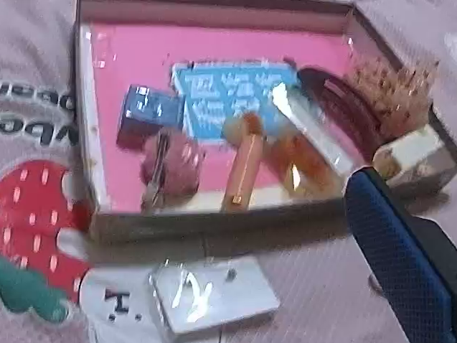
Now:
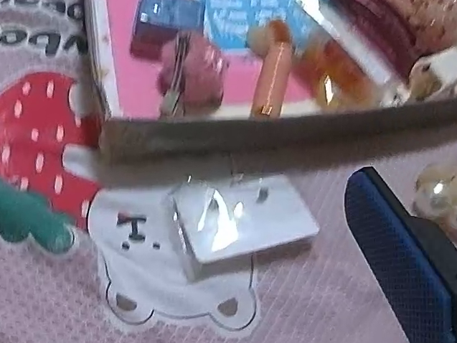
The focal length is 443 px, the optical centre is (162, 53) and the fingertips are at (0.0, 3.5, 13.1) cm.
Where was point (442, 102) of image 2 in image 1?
[403, 184]
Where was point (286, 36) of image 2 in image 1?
[258, 128]
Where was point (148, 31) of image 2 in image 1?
[133, 126]
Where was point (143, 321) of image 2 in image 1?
out of view
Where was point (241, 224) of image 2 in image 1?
[211, 300]
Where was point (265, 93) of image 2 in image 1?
[236, 183]
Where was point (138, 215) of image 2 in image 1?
[123, 291]
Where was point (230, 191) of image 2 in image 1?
[203, 271]
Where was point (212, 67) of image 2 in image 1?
[189, 162]
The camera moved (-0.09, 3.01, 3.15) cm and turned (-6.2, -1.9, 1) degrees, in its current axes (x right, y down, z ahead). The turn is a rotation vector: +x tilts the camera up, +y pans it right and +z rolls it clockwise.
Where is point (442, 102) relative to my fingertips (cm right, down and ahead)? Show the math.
Match in image 1: (403, 184)
Lens distortion: too large to triangulate
Depth ≈ 24.6 cm
Right of the camera ≈ 18.2 cm
Down from the camera ≈ 3.2 cm
Offset = (right, down, depth) - fingertips = (18.2, 3.2, 24.6) - (0.0, 3.5, 13.1) = (18.2, -0.3, 11.5) cm
If I closed now, would that point be between the fingertips? no
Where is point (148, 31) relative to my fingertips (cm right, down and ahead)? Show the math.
Match in image 1: (133, 126)
Lens distortion: small
Without the rotation = (133, 126) rotated by (6.2, 1.9, -1) degrees = (149, 78)
Parallax in y = 78 - 31 = 47 px
Pixels from centre = 78 - 53 = 25 px
Depth = (focal length * move down - pixels from centre * move ahead) / parallax = (443 * 3.01 - 25 * 3.15) / 47 = (1333.43 - 78.75) / 47 = 1254.68 / 47 = 26.7 cm
Right of the camera = (x - centre x) * depth / focal length = (148 - 162) * 26.7 / 443 = -0.8 cm
Down from the camera = (y - centre y) * depth / focal length = (31 - 53) * 26.7 / 443 = -1.3 cm
Offset = (right, down, depth) - fingertips = (-0.8, -1.3, 26.7) - (0.0, 3.5, 13.1) = (-0.8, -4.8, 13.6) cm
If I closed now, would that point be between the fingertips? no
